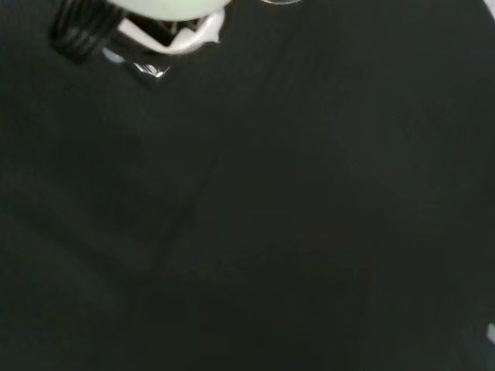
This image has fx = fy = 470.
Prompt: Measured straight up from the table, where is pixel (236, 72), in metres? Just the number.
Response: 0.000

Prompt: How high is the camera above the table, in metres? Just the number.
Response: 0.313

